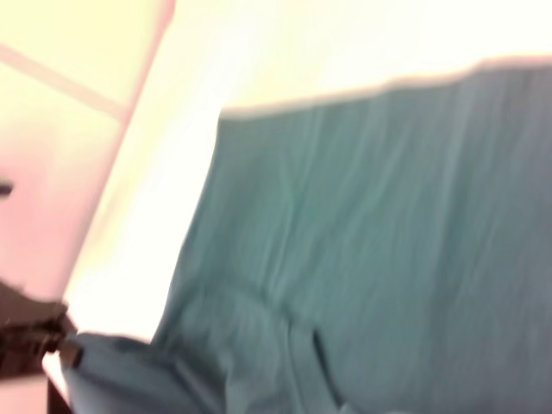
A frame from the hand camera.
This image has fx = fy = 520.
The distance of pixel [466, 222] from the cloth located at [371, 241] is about 7 cm.
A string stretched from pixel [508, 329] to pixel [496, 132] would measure 13 cm.
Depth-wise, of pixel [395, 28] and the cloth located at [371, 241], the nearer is the cloth located at [371, 241].
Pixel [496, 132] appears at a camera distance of 35 cm.
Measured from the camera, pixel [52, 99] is 87 cm away.
